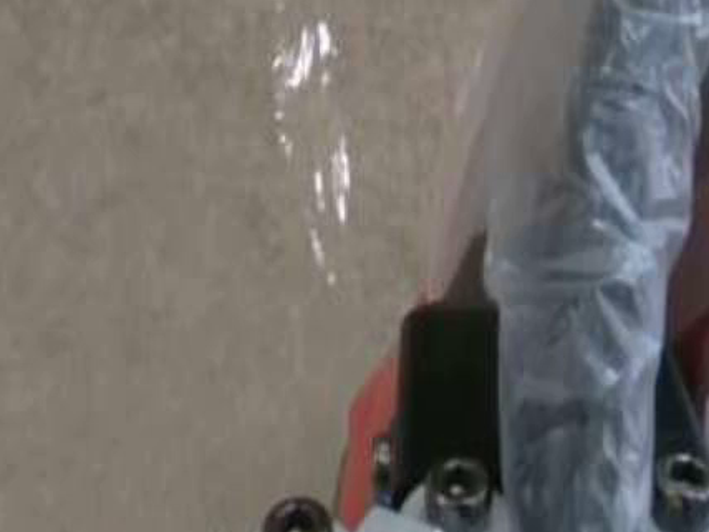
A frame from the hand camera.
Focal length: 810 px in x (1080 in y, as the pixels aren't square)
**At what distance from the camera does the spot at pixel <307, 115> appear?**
Somewhere near 20.1 inches.

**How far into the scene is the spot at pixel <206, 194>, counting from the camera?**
18.8 inches.

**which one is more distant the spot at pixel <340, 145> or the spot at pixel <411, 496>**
That would be the spot at pixel <340, 145>.

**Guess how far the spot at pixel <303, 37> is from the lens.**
It's roughly 20.8 inches from the lens.

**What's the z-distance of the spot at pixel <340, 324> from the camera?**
18.4 inches from the camera.

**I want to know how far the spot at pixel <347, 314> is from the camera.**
Maybe 18.5 inches.

